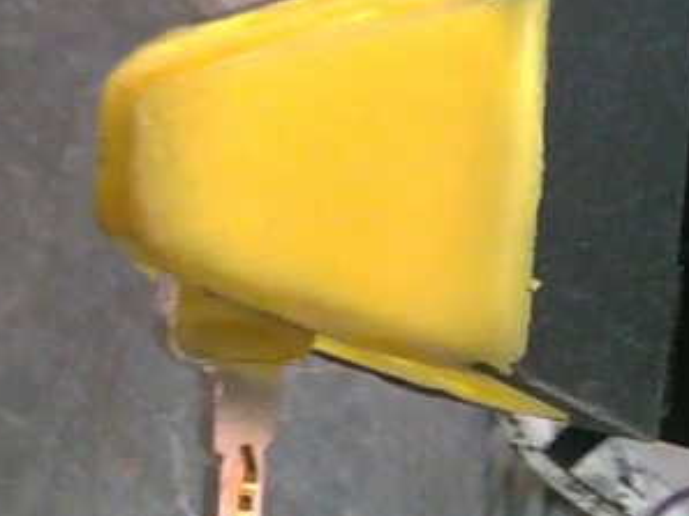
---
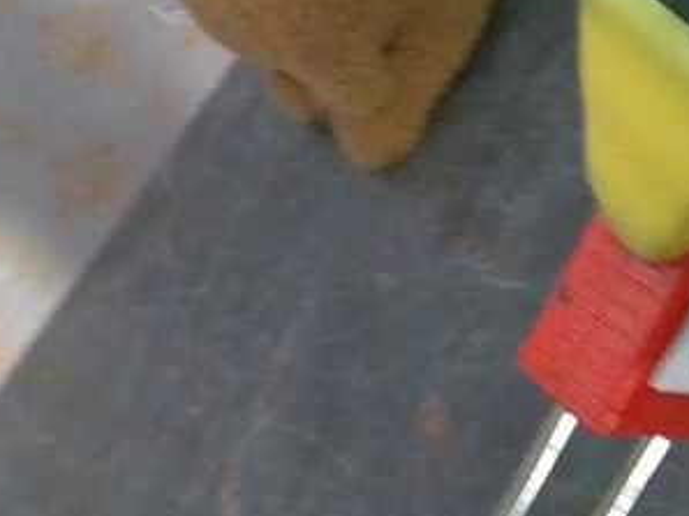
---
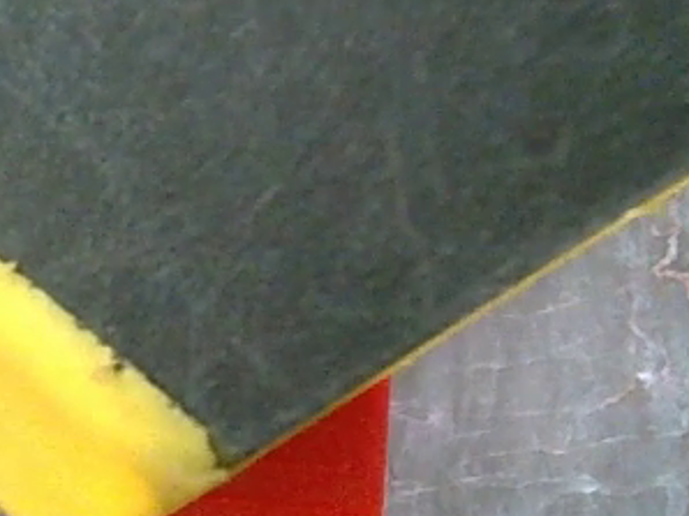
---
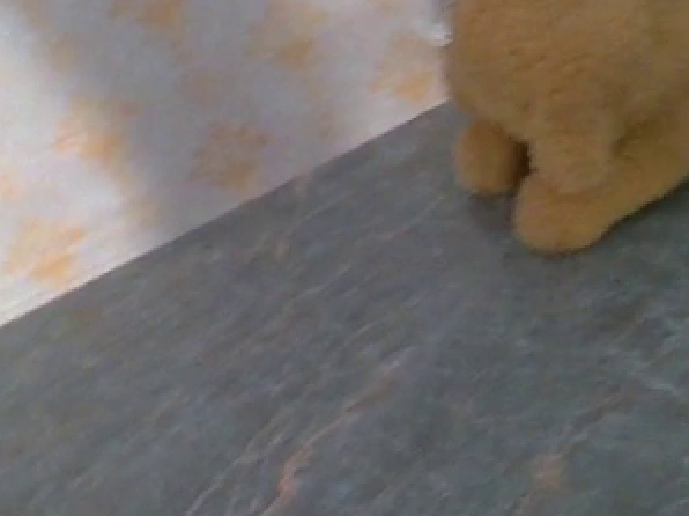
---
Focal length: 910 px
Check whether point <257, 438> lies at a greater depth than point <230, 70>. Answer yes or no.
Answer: no
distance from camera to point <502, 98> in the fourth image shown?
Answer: 44 cm
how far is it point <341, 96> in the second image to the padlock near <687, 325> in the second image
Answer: 29 cm
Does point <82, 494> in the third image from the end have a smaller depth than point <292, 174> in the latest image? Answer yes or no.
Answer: yes
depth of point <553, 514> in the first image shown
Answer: 58 cm
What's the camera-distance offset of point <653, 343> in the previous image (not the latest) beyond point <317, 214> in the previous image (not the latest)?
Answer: 22 cm
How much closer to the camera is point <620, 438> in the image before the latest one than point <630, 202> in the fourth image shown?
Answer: 21 cm
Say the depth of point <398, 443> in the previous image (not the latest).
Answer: 27 cm
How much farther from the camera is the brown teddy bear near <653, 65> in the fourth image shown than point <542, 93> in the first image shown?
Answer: 35 cm
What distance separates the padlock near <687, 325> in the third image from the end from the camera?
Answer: 13 cm
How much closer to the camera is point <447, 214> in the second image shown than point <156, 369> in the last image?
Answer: 10 cm
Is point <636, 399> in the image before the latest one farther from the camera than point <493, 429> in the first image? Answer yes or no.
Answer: no
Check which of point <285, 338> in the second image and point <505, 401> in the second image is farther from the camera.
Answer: point <285, 338> in the second image
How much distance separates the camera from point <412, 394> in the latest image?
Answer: 42 cm
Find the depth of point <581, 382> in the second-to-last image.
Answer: 26 cm
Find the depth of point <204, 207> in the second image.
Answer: 56 cm
